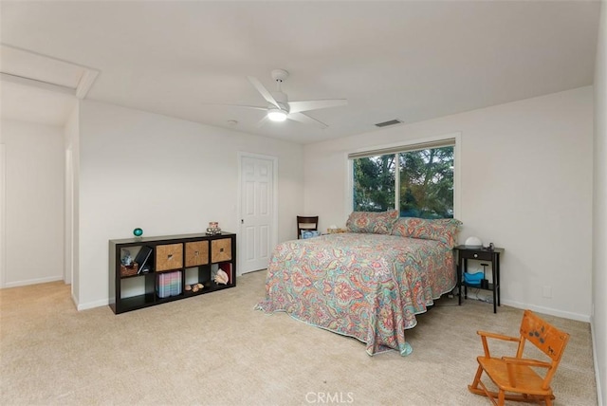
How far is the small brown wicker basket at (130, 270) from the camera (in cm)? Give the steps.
Edges: (120, 269), (138, 269)
Physical span ≈ 22.2 cm
Span in pixels = 138 - 120 = 18 px
Focal length ≈ 290 px
Depth = focal length × physical span / span in pixels = 290 × 22.2 / 18 = 357.7 cm
